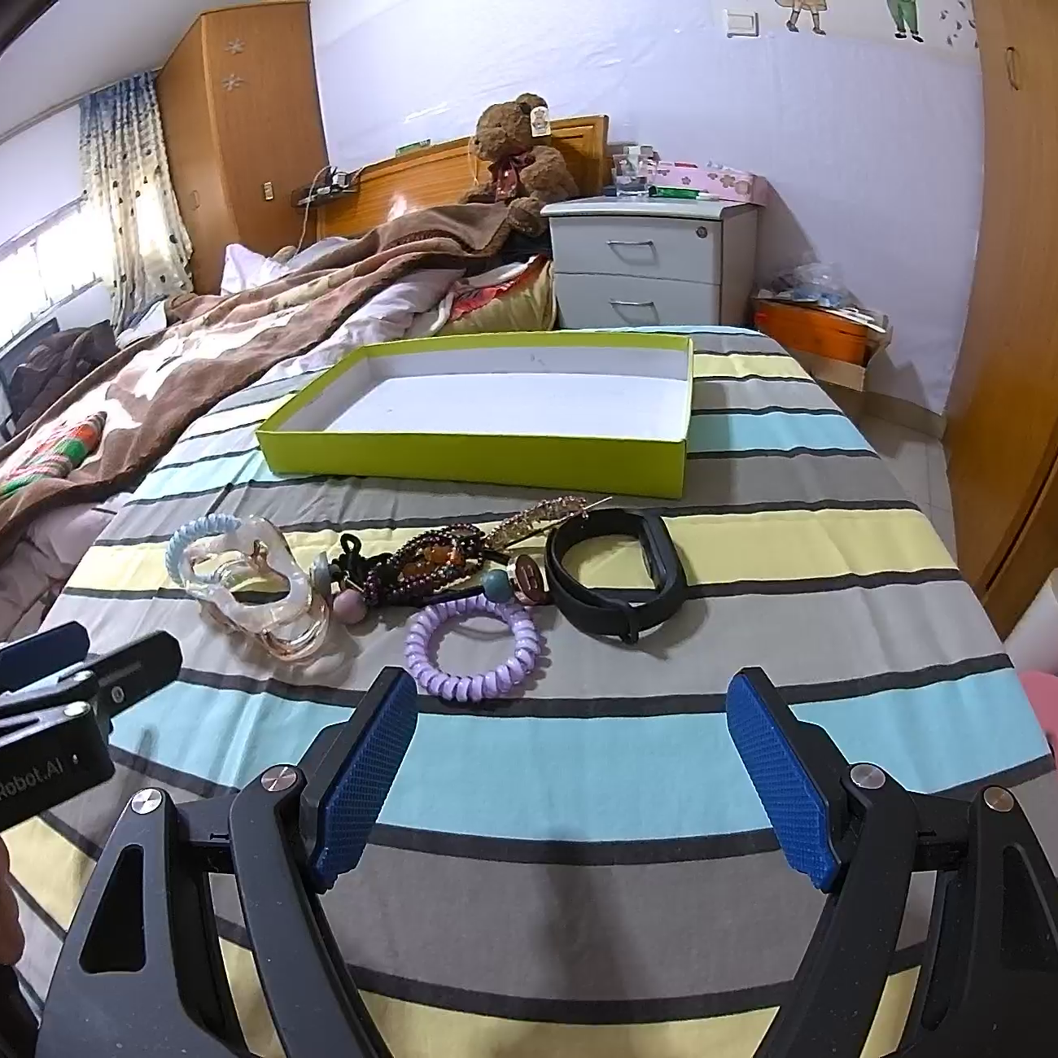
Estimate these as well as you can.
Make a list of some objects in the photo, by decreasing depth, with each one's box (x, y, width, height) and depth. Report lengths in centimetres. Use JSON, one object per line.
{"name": "orange box", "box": [753, 299, 122, 66], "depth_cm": 104.3}
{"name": "brown teddy bear", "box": [461, 93, 118, 143], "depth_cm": 97.1}
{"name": "gray nightstand", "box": [543, 198, 216, 130], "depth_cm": 94.7}
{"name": "green shallow box", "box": [257, 331, 436, 167], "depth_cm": 31.7}
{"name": "dark beaded bracelet", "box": [330, 523, 156, 85], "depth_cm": 21.6}
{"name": "light blue spiral hair tie", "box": [164, 513, 79, 71], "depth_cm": 20.0}
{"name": "black fitness band", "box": [545, 509, 144, 136], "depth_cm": 18.5}
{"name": "purple spiral hair tie", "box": [404, 595, 138, 107], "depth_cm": 17.2}

